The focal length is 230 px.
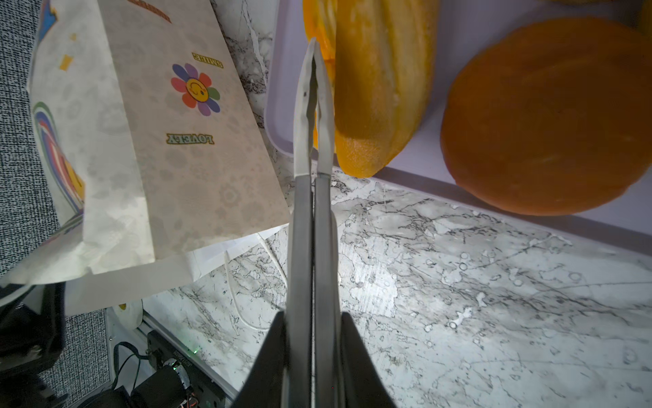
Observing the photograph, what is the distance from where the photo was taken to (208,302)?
1.107 feet

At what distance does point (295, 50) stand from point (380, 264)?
7.83 inches

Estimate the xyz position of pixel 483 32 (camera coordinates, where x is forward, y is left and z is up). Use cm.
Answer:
(14.7, -10.8, 9.9)

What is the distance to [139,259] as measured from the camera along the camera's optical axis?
0.124 metres

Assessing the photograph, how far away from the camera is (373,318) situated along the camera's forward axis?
21.5 cm

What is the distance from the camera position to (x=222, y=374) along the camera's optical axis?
0.345 m

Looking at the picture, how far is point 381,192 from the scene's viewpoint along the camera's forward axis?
7.72 inches

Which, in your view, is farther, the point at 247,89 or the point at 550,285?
the point at 247,89

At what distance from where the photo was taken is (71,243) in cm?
12.8

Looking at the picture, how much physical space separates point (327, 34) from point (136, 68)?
130 mm

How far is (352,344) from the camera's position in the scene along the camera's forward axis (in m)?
0.070

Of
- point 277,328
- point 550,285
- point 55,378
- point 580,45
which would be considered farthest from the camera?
point 55,378

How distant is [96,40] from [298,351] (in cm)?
20.0

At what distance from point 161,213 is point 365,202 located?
0.151m

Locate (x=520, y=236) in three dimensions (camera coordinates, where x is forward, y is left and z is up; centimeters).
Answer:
(15.5, -13.9, -2.5)

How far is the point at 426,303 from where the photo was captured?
190mm

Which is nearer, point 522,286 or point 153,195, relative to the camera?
point 153,195
